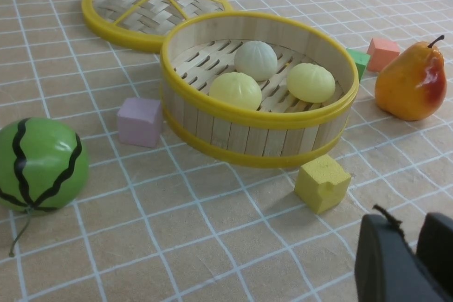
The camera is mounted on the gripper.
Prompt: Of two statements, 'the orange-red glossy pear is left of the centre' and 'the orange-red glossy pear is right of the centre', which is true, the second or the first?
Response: The second

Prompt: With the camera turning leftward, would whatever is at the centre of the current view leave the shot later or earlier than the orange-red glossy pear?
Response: Later

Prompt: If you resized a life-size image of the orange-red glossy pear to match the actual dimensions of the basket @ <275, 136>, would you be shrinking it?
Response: No

